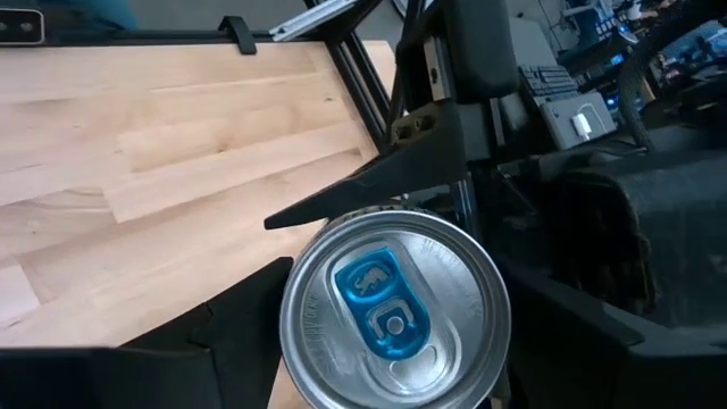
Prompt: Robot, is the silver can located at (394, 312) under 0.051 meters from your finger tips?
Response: yep

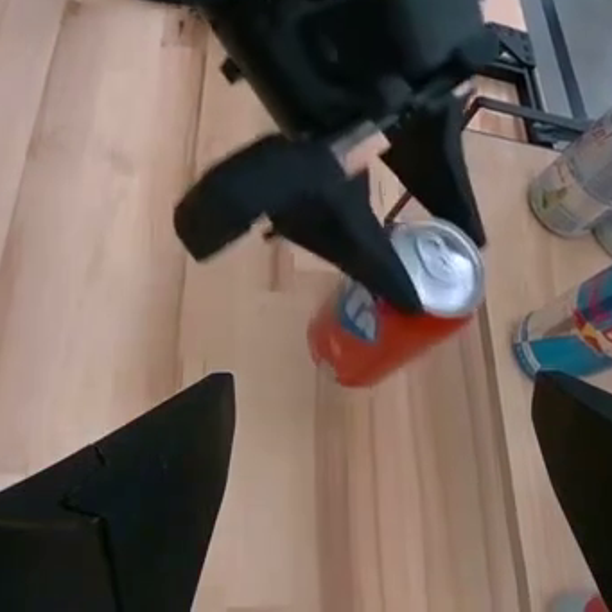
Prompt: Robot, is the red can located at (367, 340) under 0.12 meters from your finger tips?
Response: nope

